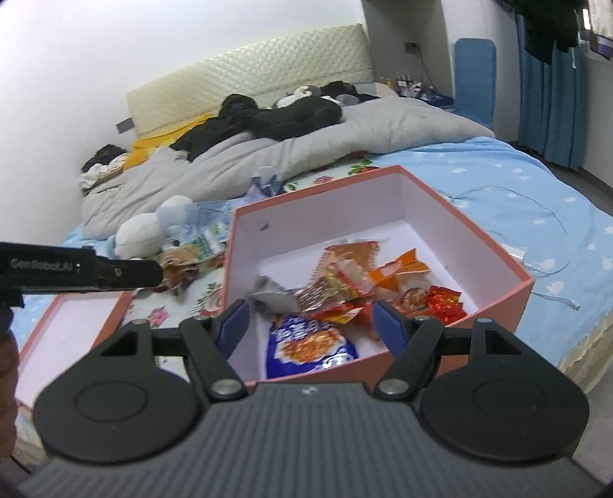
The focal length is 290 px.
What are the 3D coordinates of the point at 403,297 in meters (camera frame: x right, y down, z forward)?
(0.112, 0.074, 0.330)

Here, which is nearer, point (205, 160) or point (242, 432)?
point (242, 432)

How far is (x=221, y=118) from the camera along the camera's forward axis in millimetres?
1146

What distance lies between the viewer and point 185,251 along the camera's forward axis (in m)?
0.553

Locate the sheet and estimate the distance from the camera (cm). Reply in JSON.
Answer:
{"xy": [498, 180], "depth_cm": 58.2}

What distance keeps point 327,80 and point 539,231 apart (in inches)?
71.06

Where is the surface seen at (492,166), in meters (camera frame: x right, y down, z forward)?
(0.487, -0.190, 0.639)

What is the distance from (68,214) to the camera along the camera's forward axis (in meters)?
1.416

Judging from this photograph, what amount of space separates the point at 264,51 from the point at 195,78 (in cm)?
52.1

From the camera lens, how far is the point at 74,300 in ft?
1.809

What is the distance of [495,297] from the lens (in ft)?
0.898

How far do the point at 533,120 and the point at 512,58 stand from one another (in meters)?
0.523

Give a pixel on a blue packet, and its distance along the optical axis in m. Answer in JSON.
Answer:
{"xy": [307, 347], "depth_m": 0.334}

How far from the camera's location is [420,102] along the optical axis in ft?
3.461

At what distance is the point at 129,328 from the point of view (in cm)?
7.5

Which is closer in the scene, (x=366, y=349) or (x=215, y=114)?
(x=366, y=349)

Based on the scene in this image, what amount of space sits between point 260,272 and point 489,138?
81.5 centimetres

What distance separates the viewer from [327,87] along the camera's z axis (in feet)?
5.096

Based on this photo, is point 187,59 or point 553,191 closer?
point 553,191
